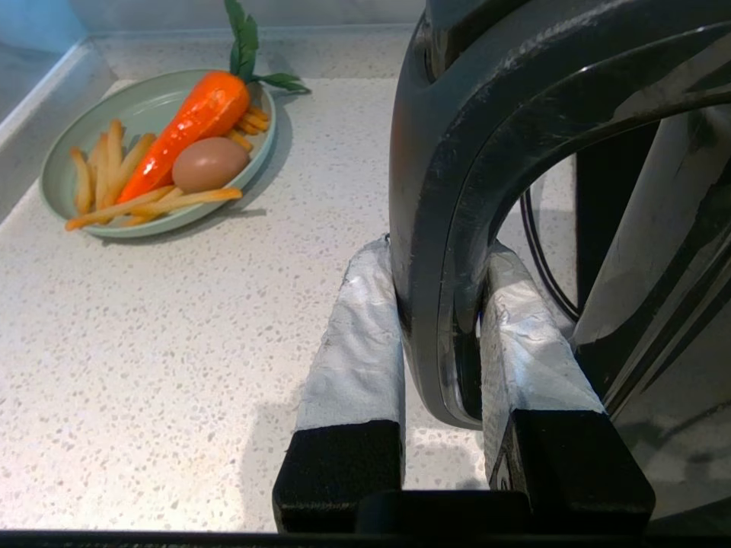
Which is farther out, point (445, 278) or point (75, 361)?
Of point (445, 278) and point (75, 361), the one with the larger depth is point (75, 361).
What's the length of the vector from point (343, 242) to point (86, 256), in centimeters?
The real-world distance between point (343, 242) and point (86, 256) is approximately 20.7 centimeters.
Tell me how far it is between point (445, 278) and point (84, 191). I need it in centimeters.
Between point (445, 278) and point (84, 191), the distance is 40.9 centimeters.
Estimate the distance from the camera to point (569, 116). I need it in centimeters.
The depth at point (569, 116) is 7.3 centimeters.
